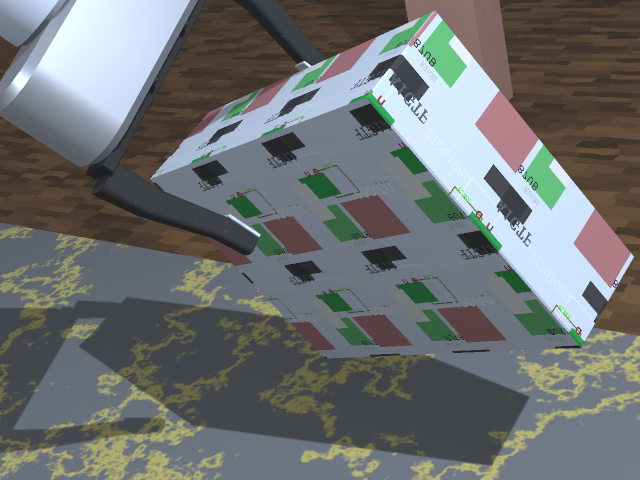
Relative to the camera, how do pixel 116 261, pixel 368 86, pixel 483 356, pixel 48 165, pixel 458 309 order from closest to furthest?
pixel 368 86 < pixel 458 309 < pixel 483 356 < pixel 116 261 < pixel 48 165

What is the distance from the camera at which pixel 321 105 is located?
0.528 m

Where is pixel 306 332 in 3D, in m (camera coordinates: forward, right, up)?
(0.714, -0.009, -0.058)

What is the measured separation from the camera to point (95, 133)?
0.518m

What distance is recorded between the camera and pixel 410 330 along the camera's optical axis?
0.629 metres

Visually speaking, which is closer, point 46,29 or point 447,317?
point 46,29

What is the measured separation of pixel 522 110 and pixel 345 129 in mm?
2355

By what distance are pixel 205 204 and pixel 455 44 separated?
0.203 metres

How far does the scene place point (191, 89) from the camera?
3.513 meters

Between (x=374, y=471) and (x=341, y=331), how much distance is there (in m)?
0.086

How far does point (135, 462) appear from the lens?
2.319ft

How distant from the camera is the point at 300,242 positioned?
62.5 cm

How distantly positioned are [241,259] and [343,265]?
9.3cm

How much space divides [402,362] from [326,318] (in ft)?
0.278

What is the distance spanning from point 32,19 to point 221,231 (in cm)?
13.6

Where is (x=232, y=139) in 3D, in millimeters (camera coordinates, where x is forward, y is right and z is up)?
(603, -47, 53)

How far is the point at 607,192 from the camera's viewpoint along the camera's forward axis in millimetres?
2327

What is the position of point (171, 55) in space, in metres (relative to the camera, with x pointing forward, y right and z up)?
(0.552, -0.072, 0.090)

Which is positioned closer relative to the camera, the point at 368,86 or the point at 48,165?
the point at 368,86

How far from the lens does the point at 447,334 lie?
1.992ft

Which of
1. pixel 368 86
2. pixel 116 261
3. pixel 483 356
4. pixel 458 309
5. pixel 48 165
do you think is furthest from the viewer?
pixel 48 165

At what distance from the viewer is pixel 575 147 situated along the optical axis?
254.9cm
